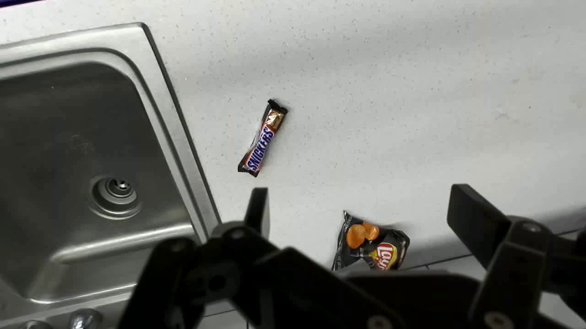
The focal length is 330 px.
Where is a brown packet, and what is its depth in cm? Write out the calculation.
Position in the image: (379, 247)
Edge pixels: (338, 240), (405, 254)
Size in pixels = √((405 − 338)² + (254 − 240)²) = 68 px
True size ≈ 13.5 cm
Depth = focal length × true size ÷ size in pixels = 330 × 13.5 ÷ 68 = 65.5 cm
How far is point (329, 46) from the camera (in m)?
0.48
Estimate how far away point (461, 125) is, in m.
0.58
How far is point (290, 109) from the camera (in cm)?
51.9
